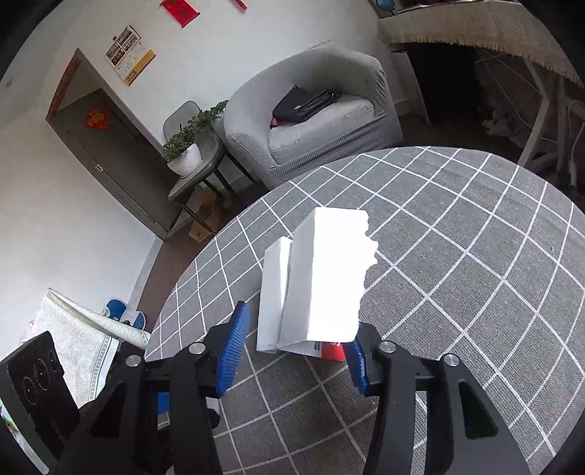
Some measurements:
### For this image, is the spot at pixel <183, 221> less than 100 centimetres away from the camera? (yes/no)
no

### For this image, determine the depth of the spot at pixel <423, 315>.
10.8 centimetres

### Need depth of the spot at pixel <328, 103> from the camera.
88.8 centimetres

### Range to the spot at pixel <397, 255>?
14.0 centimetres

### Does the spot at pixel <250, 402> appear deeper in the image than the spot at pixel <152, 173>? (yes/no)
no

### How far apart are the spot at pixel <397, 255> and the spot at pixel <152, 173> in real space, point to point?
277.1 centimetres

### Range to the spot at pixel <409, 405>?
4.7 centimetres

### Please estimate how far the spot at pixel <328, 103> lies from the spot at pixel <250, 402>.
110.4 centimetres

